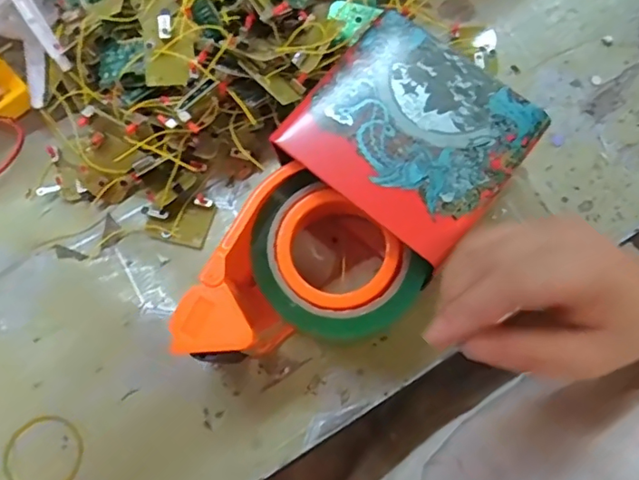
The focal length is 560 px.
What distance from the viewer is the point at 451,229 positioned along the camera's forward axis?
0.938 feet

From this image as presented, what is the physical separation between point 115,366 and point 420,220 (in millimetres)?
225

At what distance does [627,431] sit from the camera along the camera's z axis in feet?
0.85

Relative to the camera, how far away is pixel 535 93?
40.2 centimetres

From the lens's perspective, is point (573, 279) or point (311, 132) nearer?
point (573, 279)

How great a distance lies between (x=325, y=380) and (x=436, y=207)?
142 millimetres

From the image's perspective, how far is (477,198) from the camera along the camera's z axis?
28.8 cm

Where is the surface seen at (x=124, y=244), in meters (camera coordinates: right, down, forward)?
(-0.133, 0.003, 0.396)

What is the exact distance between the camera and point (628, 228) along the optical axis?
36.6 centimetres

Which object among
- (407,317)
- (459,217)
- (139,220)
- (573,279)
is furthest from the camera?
(139,220)

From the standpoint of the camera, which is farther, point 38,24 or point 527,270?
point 38,24

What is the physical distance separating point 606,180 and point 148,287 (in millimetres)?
325

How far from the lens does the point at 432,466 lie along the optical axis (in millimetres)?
358

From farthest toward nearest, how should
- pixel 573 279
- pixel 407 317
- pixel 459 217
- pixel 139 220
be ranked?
pixel 139 220 > pixel 407 317 > pixel 459 217 > pixel 573 279

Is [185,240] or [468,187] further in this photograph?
[185,240]

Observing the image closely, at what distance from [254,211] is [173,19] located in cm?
13.6

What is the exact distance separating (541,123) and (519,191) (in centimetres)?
9.4

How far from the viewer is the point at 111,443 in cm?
36.7

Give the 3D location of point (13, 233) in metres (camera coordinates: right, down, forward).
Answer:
(-0.213, -0.005, 0.407)

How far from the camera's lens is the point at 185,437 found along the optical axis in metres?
0.36

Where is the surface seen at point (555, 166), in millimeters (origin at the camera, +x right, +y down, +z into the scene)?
(168, -52, 382)

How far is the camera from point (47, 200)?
40.9 cm

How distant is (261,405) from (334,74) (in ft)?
0.69
